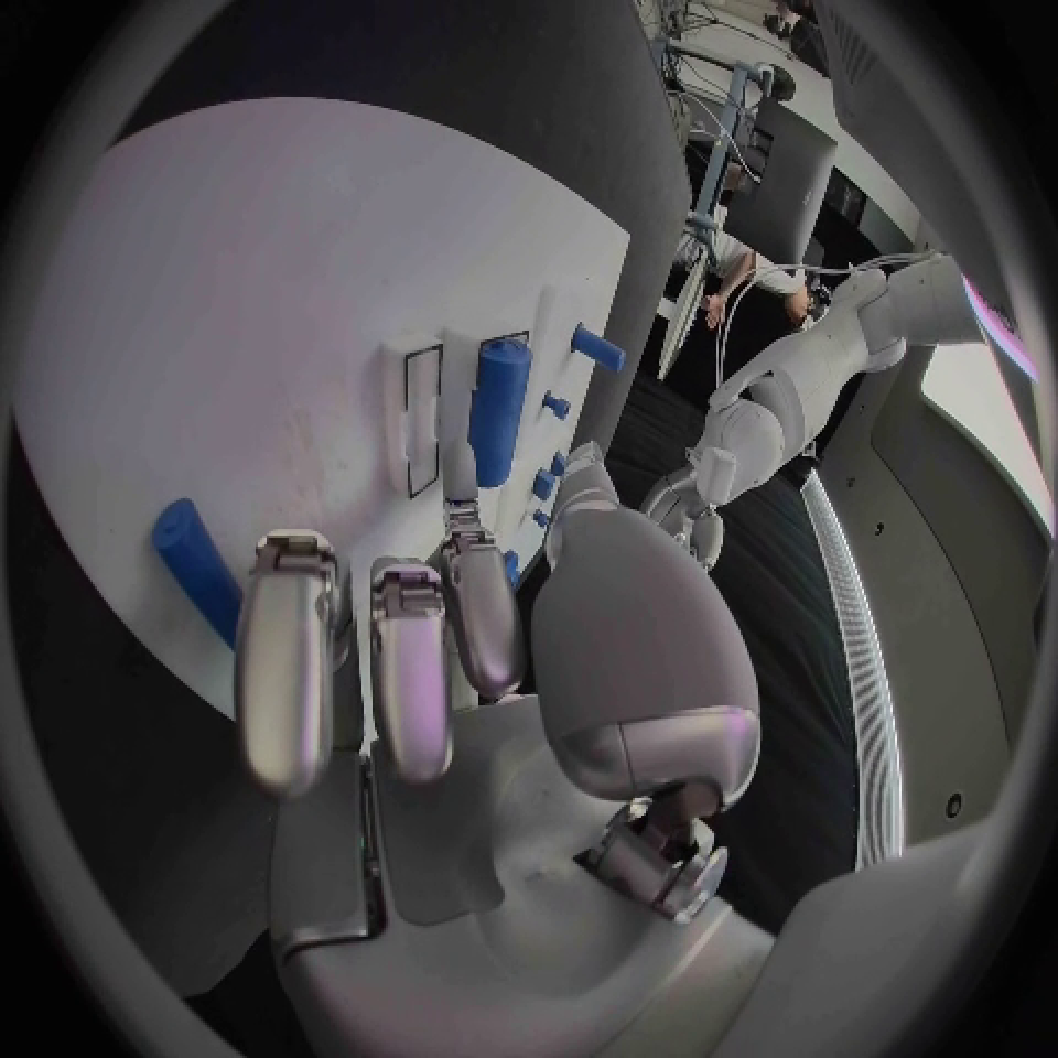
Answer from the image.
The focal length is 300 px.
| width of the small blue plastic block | 2.2 centimetres. |
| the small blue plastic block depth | 12.6 centimetres. |
